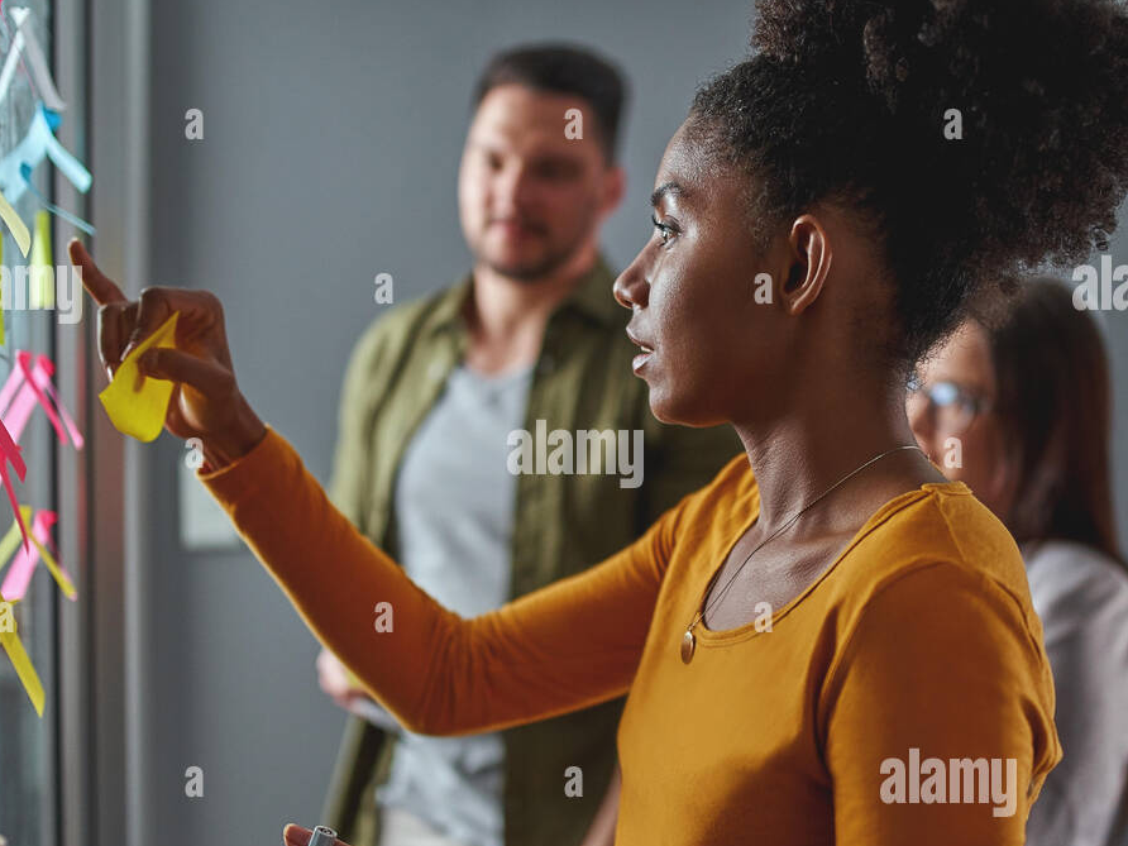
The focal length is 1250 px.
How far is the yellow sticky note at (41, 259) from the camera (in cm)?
86.2
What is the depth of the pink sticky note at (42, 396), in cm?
84.2
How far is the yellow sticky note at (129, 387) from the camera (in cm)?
66.6
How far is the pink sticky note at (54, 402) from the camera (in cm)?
88.7
